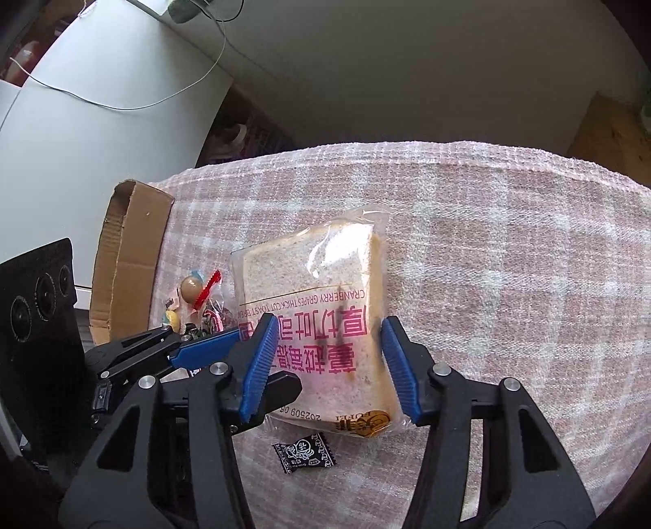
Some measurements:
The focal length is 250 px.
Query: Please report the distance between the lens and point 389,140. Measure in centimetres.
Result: Its depth is about 72.2 centimetres.
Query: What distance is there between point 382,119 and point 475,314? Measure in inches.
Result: Approximately 26.2 inches.
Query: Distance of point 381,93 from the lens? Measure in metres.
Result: It's about 0.523 metres away.
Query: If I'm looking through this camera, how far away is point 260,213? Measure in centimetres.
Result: Its depth is about 20.3 centimetres.
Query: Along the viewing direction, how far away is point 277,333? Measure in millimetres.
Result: About 113 millimetres.
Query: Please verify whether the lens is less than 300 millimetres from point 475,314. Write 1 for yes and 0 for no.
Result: 1
